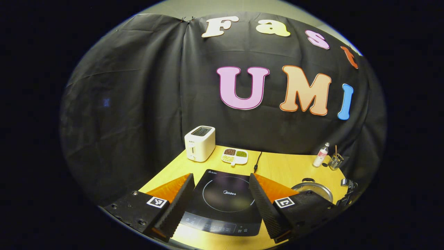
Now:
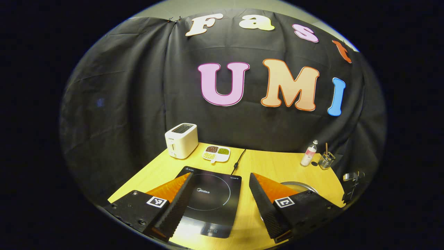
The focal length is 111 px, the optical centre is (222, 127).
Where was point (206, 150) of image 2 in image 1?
[225, 152]
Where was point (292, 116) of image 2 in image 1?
[306, 120]
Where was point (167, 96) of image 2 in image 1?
[183, 97]
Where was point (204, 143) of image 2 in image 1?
[221, 146]
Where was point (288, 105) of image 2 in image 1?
[303, 109]
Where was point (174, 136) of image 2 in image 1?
[194, 139]
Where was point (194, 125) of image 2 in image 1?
[212, 128]
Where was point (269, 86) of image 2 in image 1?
[287, 92]
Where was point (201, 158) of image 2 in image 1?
[220, 161]
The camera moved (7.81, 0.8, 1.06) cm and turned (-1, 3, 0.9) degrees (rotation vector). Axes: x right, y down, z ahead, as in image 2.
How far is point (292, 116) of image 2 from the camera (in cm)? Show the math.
Same point in image 1: (306, 120)
Lens distortion: too large to triangulate
Estimated depth ~ 53.4 cm
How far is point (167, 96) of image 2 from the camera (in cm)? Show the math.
Same point in image 1: (183, 97)
Lens distortion: too large to triangulate
Estimated depth ~ 66.9 cm
